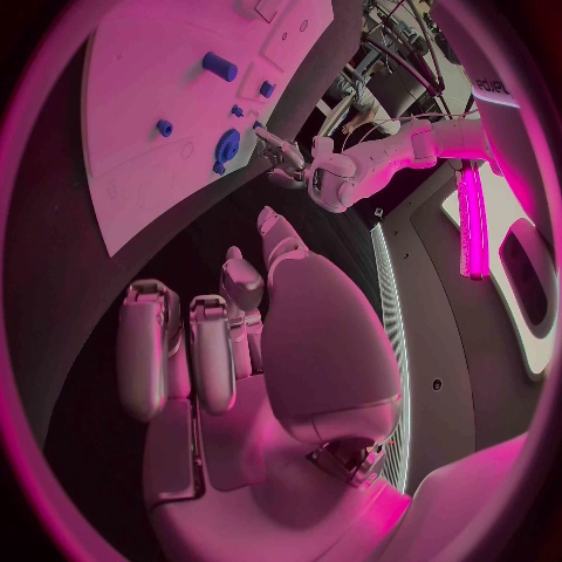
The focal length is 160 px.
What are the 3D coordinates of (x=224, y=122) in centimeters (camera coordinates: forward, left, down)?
(20.3, 8.6, -21.0)

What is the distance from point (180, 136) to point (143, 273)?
0.232 metres

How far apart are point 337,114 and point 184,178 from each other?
5.513 ft

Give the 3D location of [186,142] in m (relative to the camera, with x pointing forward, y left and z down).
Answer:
(0.166, 0.124, -0.154)

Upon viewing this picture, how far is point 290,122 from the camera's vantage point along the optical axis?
18.05 inches

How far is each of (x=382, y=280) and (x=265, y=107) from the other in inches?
85.82

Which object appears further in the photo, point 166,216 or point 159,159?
point 166,216

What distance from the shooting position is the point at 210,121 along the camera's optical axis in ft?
0.572

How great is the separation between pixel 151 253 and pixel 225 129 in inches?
9.24

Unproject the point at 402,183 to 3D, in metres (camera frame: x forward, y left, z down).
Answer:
(2.182, -2.360, -1.462)

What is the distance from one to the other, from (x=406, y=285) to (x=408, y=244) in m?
0.632

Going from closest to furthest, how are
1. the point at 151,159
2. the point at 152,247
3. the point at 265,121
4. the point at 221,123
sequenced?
the point at 151,159 < the point at 221,123 < the point at 152,247 < the point at 265,121

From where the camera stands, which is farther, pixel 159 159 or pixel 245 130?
pixel 245 130

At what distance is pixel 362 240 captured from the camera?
2159 mm

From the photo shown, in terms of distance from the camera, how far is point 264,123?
0.315m

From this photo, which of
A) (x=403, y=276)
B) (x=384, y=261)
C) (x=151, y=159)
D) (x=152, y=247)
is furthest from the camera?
(x=384, y=261)

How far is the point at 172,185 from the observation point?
199 mm

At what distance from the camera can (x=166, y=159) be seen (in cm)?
15.4

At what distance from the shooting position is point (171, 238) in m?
0.298

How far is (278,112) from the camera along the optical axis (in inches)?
13.07

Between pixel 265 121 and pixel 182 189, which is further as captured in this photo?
pixel 265 121

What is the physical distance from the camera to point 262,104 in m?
0.248

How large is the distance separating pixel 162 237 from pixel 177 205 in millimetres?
60
